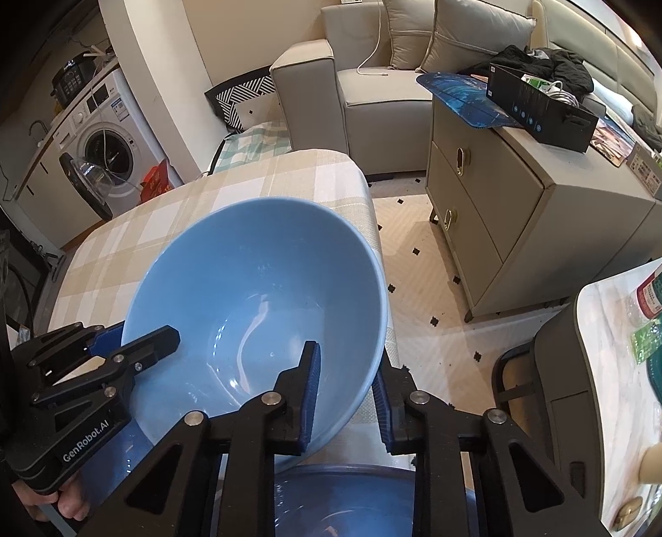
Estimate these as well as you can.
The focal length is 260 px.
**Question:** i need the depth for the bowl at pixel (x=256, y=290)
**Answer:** Approximately 7.7 inches.

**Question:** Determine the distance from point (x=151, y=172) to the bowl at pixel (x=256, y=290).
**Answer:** Approximately 41.2 inches.

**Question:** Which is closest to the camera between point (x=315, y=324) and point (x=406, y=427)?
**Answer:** Point (x=406, y=427).

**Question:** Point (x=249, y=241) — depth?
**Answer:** Approximately 7.2 inches.

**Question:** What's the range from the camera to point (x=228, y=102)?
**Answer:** Approximately 47.7 inches.

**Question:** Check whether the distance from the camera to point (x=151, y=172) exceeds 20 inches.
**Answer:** Yes.

